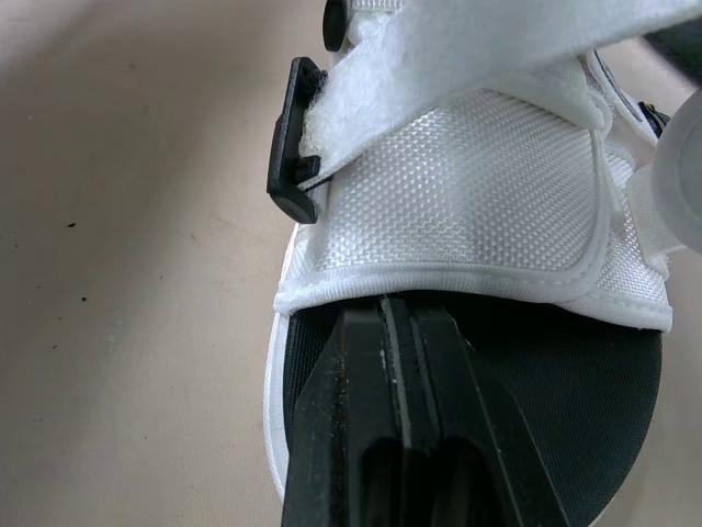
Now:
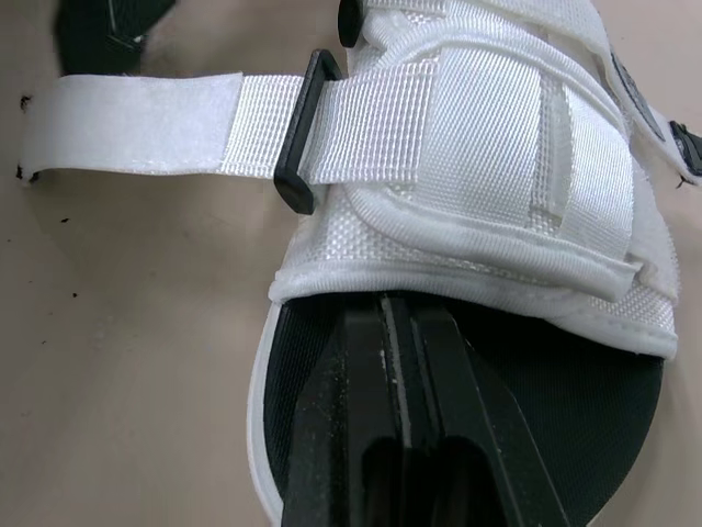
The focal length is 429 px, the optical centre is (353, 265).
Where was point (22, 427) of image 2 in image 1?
[34, 432]
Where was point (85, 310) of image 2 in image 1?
[93, 313]
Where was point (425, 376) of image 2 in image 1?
on the gripper
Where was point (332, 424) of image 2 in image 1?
on the gripper
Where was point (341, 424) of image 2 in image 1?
on the gripper
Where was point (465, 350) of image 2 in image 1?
on the gripper
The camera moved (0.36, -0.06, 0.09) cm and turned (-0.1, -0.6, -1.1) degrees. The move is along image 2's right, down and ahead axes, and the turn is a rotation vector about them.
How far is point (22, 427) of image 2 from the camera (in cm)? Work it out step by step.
Match in image 1: (34, 432)
Lens distortion: small
With the camera's turn undone = (34, 432) rotated by (0.1, 0.6, 1.1) degrees = (38, 424)
Shift in x = 38 − 22 = 16 px
Pixels from centre = 38 − 353 = -315 px
Depth = (focal length × move right − pixels from centre × move ahead) / shift = (429 × 0.36 − (-315) × 0.09) / 16 = (154.44 − (-28.35)) / 16 = 182.79 / 16 = 11.4 cm
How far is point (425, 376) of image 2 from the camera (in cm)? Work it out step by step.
Match in image 1: it moves with the camera, so can't triangulate
Estimated depth ≈ 6.4 cm
